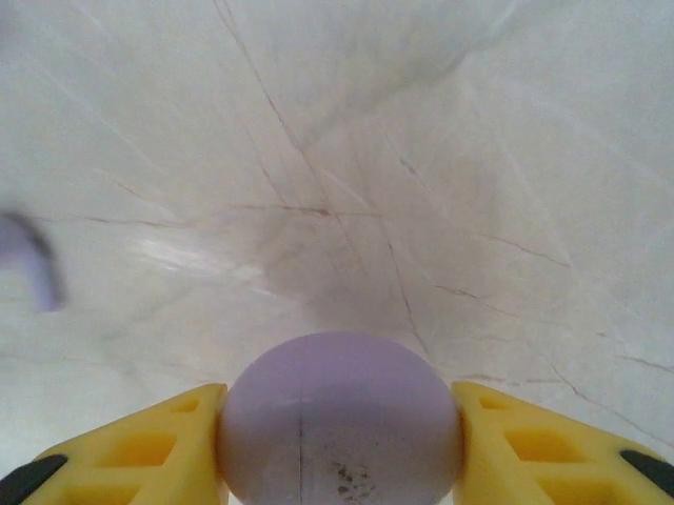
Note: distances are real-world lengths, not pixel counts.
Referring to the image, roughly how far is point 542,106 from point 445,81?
0.84 inches

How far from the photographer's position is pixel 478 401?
0.080 metres

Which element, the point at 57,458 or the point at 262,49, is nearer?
the point at 57,458

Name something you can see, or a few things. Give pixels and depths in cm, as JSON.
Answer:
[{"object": "round purple case", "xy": [337, 390], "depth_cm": 6.9}]

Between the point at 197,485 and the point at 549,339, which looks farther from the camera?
the point at 549,339

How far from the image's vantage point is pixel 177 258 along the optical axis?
115 millimetres

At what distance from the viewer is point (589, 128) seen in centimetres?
8.9

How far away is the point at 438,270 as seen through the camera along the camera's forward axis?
0.107 metres

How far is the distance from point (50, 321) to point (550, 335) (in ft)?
0.492

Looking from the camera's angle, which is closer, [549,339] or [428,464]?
[428,464]

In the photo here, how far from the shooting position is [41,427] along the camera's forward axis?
0.153 m

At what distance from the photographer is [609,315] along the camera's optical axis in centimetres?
10.6

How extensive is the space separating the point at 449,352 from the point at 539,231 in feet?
0.135

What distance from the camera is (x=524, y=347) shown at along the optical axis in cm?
11.3

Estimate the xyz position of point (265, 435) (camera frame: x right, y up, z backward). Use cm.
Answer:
(-1.1, -3.1, -7.0)

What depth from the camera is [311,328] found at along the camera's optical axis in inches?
4.69

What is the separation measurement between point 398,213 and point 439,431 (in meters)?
0.051

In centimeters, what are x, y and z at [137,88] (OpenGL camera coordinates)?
(-4.6, 3.9, -9.7)
